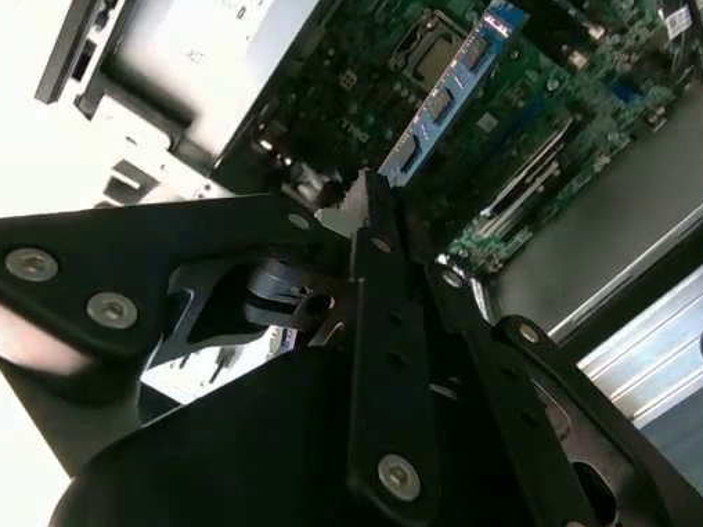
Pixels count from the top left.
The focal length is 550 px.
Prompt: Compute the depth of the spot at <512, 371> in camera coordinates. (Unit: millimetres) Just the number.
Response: 99

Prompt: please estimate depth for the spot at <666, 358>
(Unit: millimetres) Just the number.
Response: 558

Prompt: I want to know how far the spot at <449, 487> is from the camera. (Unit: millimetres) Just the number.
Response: 78

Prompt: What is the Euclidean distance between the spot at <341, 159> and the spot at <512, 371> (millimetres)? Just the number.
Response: 382

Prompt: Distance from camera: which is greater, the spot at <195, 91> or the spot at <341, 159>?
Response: spot at <341, 159>

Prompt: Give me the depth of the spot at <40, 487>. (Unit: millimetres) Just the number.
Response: 71

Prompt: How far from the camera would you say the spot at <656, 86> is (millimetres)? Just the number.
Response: 410

